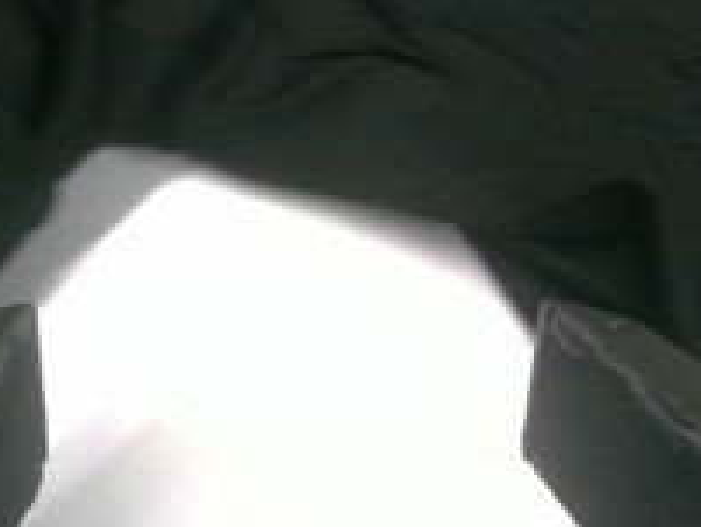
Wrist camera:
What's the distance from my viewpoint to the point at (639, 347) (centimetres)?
9.5cm.
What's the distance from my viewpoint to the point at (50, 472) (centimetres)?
12.5cm.
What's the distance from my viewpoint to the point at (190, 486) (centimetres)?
13.4cm.
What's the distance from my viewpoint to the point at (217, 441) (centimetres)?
14.0cm.
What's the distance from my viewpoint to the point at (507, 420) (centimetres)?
16.7cm.
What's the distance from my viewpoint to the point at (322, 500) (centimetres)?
14.2cm.
